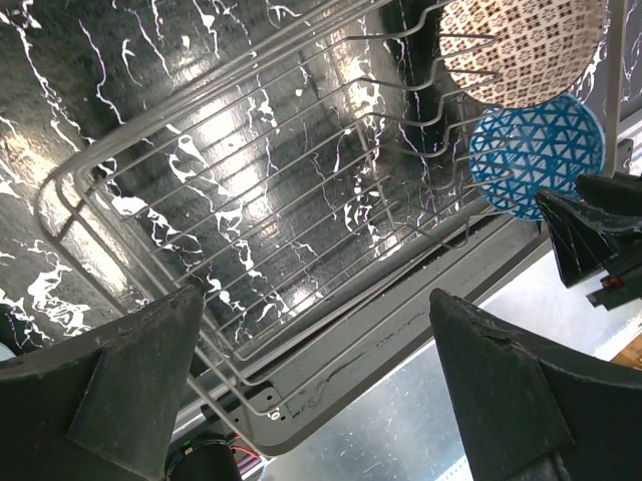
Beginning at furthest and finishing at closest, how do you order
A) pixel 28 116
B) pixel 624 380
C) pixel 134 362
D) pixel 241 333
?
pixel 241 333
pixel 28 116
pixel 134 362
pixel 624 380

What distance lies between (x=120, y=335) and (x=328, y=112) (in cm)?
27.9

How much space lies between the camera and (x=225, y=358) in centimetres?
37.6

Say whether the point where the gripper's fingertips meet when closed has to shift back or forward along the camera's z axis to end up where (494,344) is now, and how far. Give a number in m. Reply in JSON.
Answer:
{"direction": "back", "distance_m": 0.052}

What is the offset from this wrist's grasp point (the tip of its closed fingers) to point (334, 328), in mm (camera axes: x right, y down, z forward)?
(15, 73, 282)

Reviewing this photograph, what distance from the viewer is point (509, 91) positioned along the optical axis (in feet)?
1.03

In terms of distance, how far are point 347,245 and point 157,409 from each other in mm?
300

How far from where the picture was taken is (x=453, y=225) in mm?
463

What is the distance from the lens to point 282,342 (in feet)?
1.33

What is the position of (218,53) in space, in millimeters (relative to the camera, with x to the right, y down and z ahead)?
(-74, -135, 274)

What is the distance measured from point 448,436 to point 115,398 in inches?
26.84

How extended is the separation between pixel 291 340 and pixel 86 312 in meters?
0.19

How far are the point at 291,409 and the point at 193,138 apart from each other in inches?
12.24

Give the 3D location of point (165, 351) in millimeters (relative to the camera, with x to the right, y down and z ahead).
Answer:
(-45, 31, 111)

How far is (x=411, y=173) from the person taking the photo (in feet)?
1.31

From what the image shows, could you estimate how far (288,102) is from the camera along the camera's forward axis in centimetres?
31.2

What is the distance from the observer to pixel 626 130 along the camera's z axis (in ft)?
1.86

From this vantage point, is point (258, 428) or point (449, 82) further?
point (258, 428)

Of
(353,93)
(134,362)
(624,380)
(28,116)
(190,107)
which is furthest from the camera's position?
(353,93)

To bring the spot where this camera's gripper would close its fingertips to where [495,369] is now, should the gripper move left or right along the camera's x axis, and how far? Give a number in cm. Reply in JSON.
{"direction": "right", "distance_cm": 4.5}

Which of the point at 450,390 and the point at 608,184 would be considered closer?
the point at 450,390

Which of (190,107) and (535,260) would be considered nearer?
(190,107)

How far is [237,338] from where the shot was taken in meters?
0.37

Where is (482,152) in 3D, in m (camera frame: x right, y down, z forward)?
(0.154, -0.088, 0.375)

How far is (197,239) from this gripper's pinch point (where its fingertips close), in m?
0.20

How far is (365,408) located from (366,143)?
0.34 m

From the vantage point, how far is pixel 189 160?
0.29 metres
